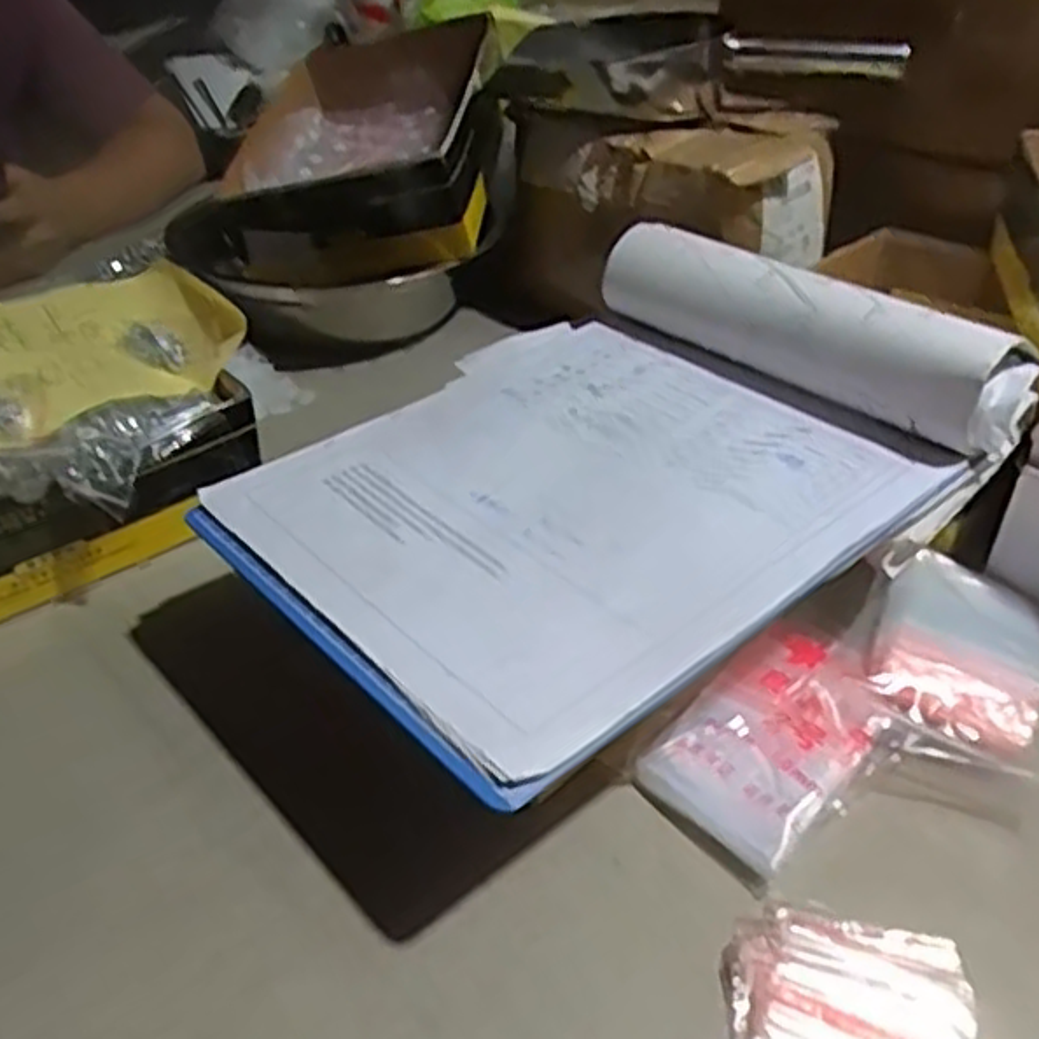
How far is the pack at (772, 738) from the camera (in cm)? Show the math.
Edges: (849, 649), (697, 829)
Physical size ~ 9.8 cm
Apparent size = sqrt((849 - 697)**2 + (829 - 649)**2) = 236 px
Focal length ~ 1010 px
Depth = focal length * physical size / apparent size = 1010 * 9.8 / 236 = 41.9 cm
